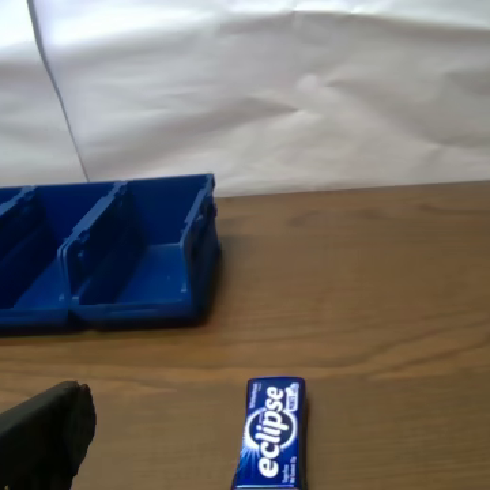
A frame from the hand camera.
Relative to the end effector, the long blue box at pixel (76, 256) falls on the left.
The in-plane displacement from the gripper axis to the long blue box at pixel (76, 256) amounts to 7.3 inches left and 3.9 inches down.
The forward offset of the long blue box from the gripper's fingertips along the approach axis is 9.1 inches.
